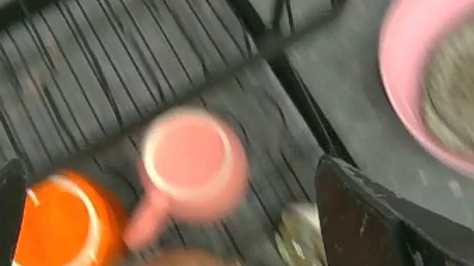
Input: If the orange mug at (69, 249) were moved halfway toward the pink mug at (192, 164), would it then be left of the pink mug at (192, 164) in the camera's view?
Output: yes
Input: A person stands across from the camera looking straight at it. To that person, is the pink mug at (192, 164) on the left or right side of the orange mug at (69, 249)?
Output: left
